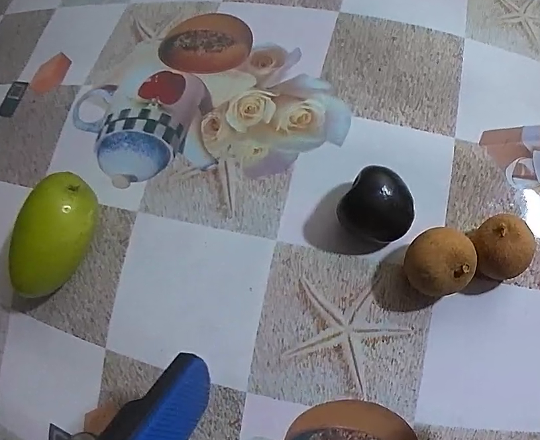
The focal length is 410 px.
[INFO] the dark plum at pixel (x=376, y=205) camera range (cm): 14.2
[INFO] the green fruit at pixel (x=51, y=235) range from camera (cm): 15.1
[INFO] the spot at pixel (x=32, y=168) depth (from camera) (cm): 19.9
[INFO] more distant: the spot at pixel (x=40, y=221) or the spot at pixel (x=531, y=6): spot at pixel (x=531, y=6)
[INFO] nearer the camera, the spot at pixel (x=55, y=363) or the spot at pixel (x=67, y=137): spot at pixel (x=55, y=363)
[INFO] the spot at pixel (x=323, y=62) camera range (cm): 18.6
